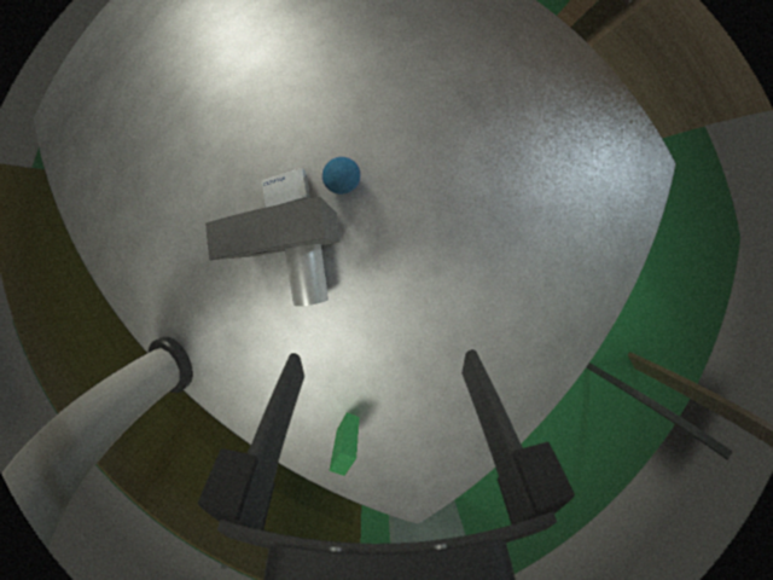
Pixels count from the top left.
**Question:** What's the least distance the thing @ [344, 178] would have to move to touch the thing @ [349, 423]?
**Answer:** 27.6 cm

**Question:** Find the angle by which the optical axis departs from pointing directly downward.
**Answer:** 9°

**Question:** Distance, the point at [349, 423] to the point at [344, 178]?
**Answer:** 29.2 cm

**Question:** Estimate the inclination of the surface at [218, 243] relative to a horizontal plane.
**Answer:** 0°

